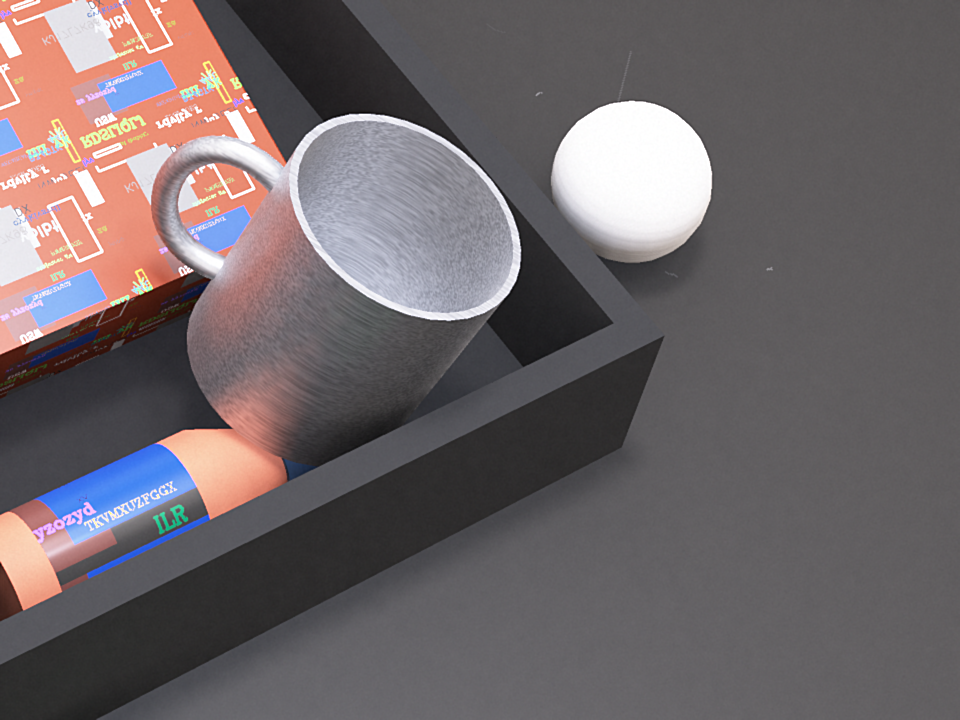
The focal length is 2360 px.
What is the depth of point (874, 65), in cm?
109.5
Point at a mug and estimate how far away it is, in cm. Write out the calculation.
Location: (311, 321)
Opposite edges: (189, 320), (518, 234)
Apparent size = sqrt((518 - 189)^2 + (320 - 234)^2) = 340 px
Actual size: about 12.7 cm
Distance = focal length * actual size / apparent size = 2360 * 12.7 / 340 = 88.2 cm
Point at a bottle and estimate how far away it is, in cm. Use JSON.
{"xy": [129, 510], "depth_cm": 82.8}
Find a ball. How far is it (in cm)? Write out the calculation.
Location: (632, 181)
Opposite edges: (582, 119), (685, 240)
Apparent size = sqrt((685 - 582)^2 + (240 - 119)^2) = 159 px
Actual size: about 6.5 cm
Distance = focal length * actual size / apparent size = 2360 * 6.5 / 159 = 96.5 cm
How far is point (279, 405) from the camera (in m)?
0.84
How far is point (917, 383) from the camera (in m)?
0.99
